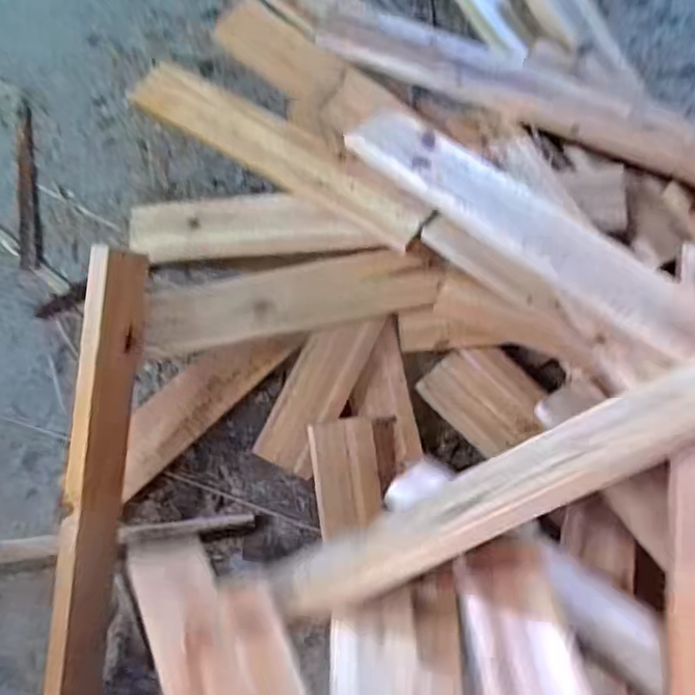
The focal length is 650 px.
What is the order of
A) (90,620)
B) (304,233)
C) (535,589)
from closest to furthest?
1. (535,589)
2. (90,620)
3. (304,233)

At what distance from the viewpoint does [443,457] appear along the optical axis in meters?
0.702

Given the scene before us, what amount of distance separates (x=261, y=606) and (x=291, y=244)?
362mm

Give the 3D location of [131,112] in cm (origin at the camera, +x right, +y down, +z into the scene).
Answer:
(-24.5, -26.6, 73.5)

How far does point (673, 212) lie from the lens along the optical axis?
0.670m

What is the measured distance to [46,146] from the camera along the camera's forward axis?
71.7 centimetres

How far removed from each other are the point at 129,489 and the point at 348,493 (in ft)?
0.733

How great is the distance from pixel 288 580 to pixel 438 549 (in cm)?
13.0

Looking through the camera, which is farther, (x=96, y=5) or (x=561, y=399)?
(x=96, y=5)

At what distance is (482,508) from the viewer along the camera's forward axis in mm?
475

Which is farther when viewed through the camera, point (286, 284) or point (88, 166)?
point (88, 166)

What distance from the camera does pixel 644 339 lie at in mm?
521

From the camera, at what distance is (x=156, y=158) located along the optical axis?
0.724 metres

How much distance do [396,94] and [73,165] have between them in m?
0.364

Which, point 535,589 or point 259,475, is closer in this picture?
point 535,589

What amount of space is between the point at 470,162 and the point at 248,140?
0.769 feet

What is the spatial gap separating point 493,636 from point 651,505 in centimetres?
22.9

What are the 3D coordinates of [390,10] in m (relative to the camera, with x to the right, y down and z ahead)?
(0.051, -0.403, 0.779)

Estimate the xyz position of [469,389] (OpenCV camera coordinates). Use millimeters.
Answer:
(128, 44, 687)

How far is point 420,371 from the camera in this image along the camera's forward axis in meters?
0.693

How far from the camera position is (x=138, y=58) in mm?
737

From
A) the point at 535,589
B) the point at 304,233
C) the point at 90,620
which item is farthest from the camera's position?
the point at 304,233

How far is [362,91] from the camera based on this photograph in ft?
2.236
